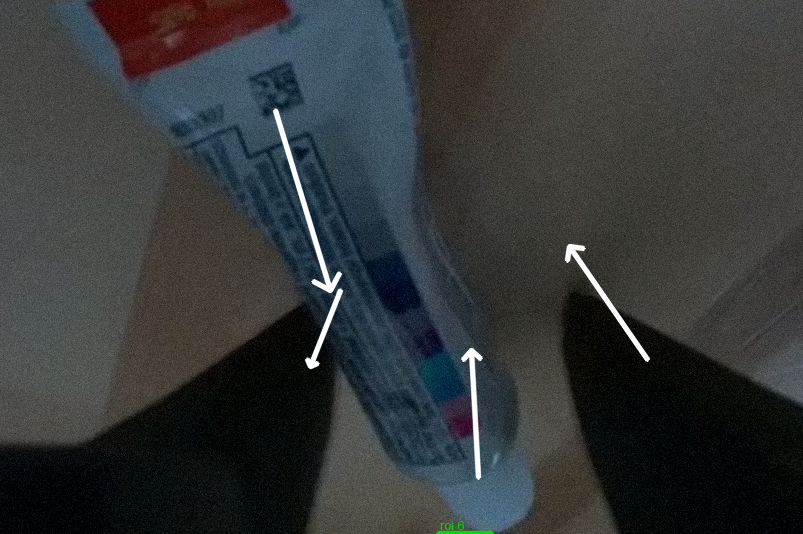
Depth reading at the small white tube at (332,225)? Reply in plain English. Depth: 7.0 centimetres.
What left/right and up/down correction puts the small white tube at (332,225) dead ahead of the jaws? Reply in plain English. 1.7 centimetres to the left and 2.9 centimetres up.
